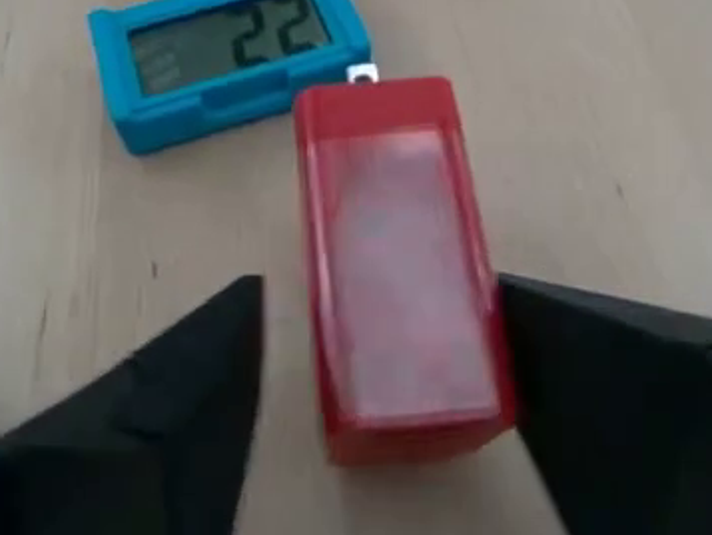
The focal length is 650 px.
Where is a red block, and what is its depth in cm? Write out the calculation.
Position in the image: (397, 262)
Edges: (309, 280), (489, 263)
Span in the image = sqrt((489 - 309)^2 + (280 - 263)^2) = 181 px
Physical span ≈ 2.7 cm
Depth = focal length * physical span / span in the image = 650 * 2.7 / 181 = 9.7 cm
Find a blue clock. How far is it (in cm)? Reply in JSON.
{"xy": [234, 48], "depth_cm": 15.6}
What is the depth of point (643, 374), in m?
0.07
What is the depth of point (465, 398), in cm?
8.8
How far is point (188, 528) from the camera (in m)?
0.06
